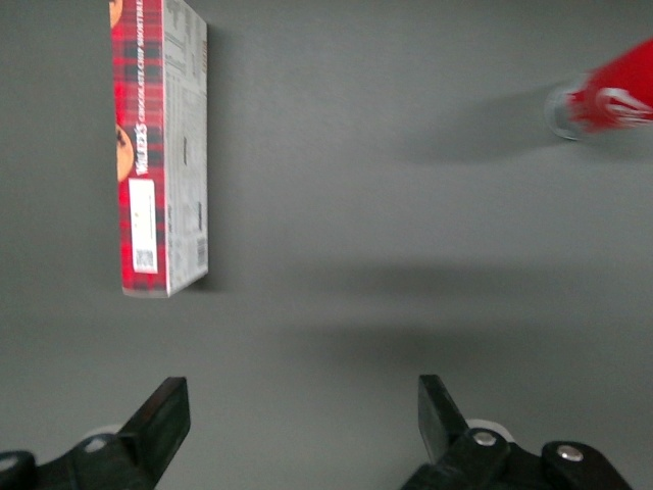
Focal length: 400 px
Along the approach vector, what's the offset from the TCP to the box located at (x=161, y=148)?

Approximately 0.166 meters.

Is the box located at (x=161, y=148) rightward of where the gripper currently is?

nope

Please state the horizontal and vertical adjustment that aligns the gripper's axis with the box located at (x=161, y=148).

Left: 0.118 meters, then up: 0.106 meters.

